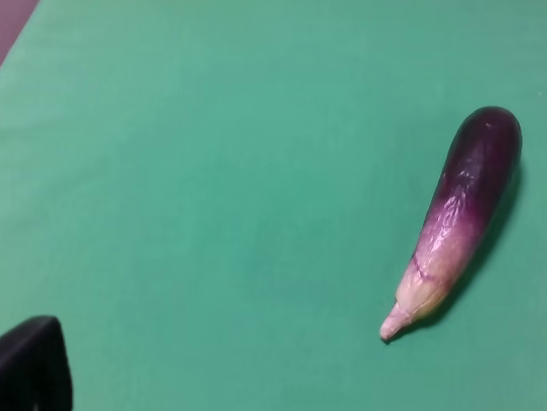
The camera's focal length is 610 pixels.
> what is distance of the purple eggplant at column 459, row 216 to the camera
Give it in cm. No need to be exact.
35 centimetres
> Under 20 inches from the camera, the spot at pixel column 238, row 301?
yes
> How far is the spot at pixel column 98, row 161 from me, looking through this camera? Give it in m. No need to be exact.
0.41 metres
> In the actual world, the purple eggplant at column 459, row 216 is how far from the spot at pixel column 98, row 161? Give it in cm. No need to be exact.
23 centimetres
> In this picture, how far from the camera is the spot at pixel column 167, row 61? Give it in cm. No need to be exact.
45 centimetres
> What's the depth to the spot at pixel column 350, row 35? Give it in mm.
469 millimetres
